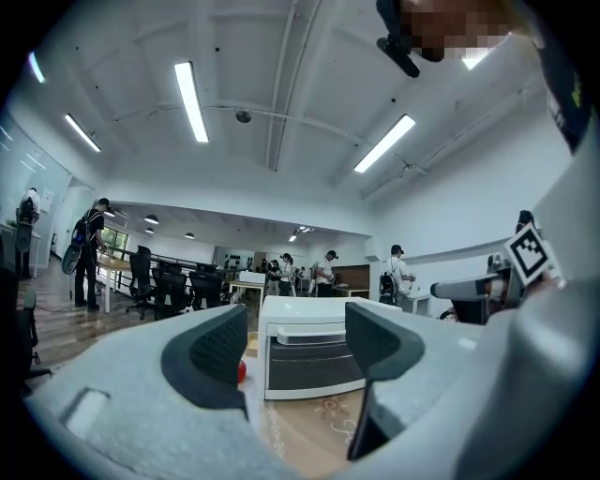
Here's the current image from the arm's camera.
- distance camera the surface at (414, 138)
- 167.0 centimetres
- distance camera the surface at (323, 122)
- 195.1 centimetres
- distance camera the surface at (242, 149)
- 272.3 centimetres
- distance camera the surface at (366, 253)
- 359.0 centimetres
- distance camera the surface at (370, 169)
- 273.8 centimetres
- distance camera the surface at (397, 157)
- 190.3 centimetres
